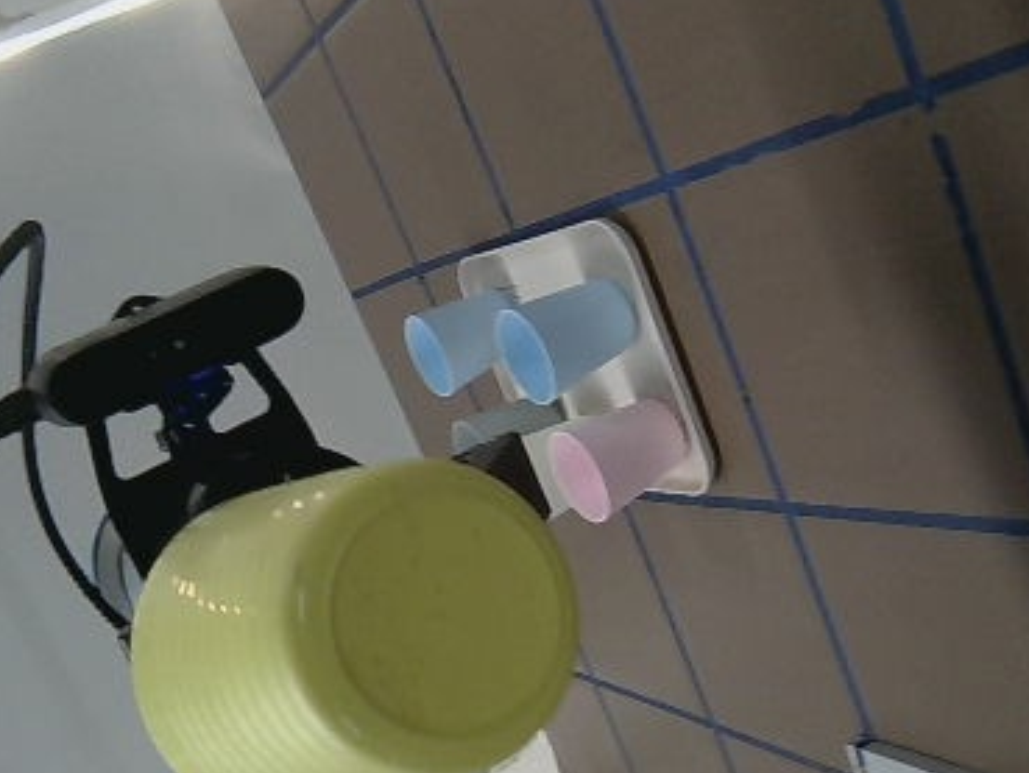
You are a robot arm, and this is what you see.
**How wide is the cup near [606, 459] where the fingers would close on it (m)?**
0.064

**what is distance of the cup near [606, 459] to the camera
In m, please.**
0.943

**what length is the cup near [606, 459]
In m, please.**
0.099

